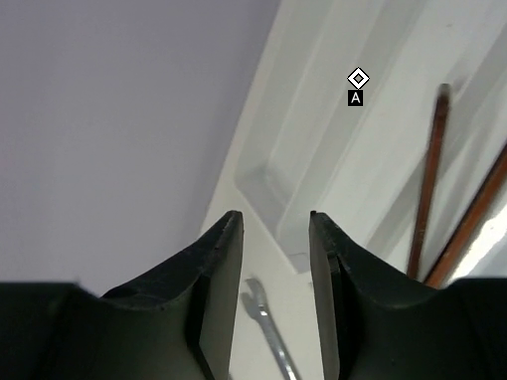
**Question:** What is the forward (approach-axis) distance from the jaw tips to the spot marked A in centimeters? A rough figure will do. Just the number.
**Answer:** 16

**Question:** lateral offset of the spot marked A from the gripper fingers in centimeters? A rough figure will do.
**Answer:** 6 to the right

